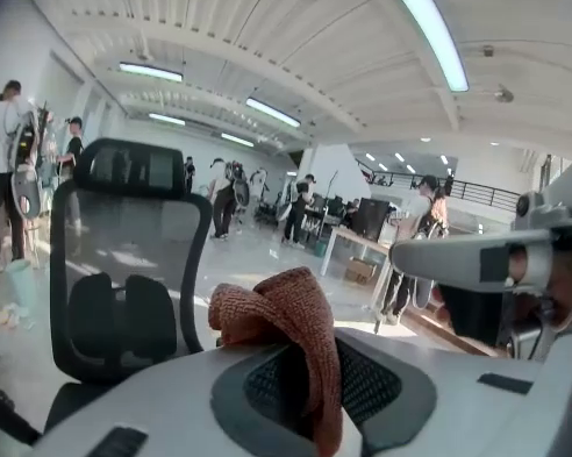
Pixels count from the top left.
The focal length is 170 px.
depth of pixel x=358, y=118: 313.8 cm.
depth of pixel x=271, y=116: 434.0 cm.
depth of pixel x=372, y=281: 266.2 cm.
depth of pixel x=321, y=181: 490.8 cm.
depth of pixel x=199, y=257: 55.1 cm.
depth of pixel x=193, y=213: 57.1 cm.
